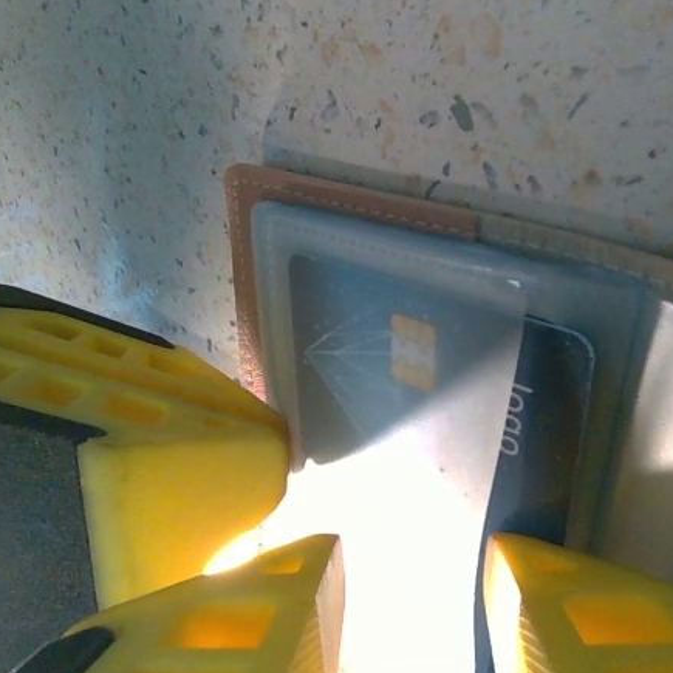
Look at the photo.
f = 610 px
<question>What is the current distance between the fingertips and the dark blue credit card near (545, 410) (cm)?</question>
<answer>3.2 centimetres.</answer>
